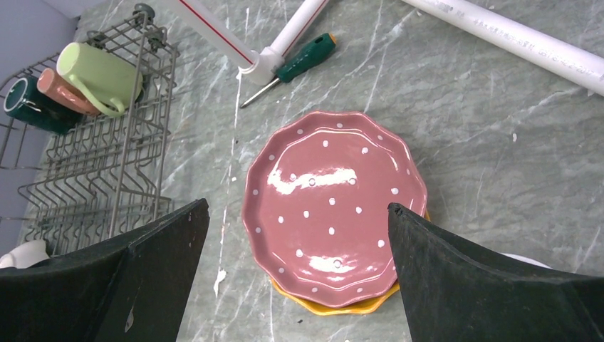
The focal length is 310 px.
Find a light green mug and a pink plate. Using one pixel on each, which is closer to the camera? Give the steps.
Light green mug: at (95, 70), depth ≈ 49.0 cm
Pink plate: at (332, 169), depth ≈ 32.8 cm
Depths: 32.8 < 49.0
Closer to the camera: pink plate
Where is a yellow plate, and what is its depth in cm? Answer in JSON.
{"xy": [367, 306], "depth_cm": 28.7}
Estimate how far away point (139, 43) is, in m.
0.562
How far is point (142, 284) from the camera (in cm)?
9.2
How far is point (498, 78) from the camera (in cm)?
31.6
